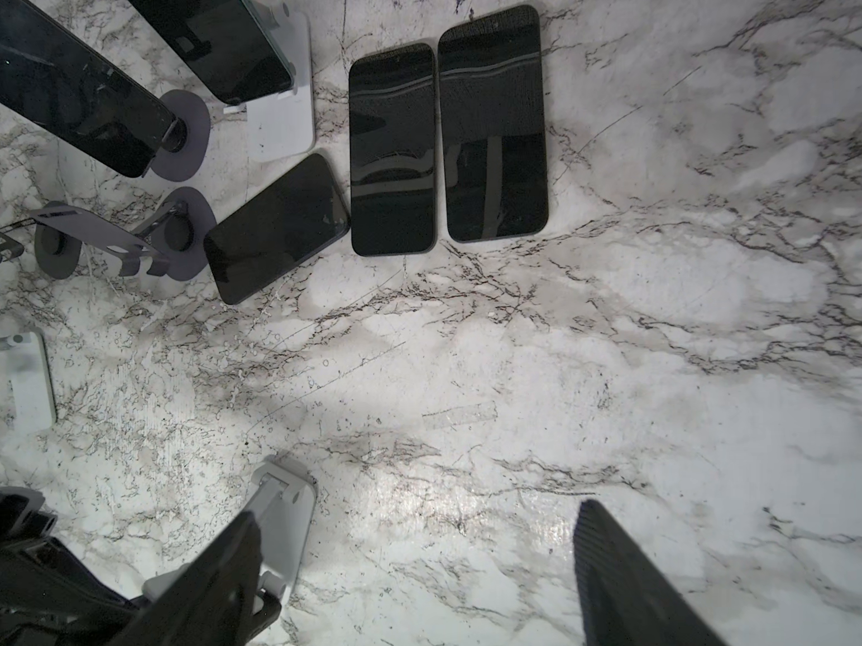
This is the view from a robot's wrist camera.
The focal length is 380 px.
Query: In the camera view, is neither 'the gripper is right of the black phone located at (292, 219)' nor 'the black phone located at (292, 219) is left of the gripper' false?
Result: Yes.
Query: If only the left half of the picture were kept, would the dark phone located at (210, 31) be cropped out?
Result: No.
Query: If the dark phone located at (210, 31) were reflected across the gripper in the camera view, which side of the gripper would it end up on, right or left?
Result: Right.
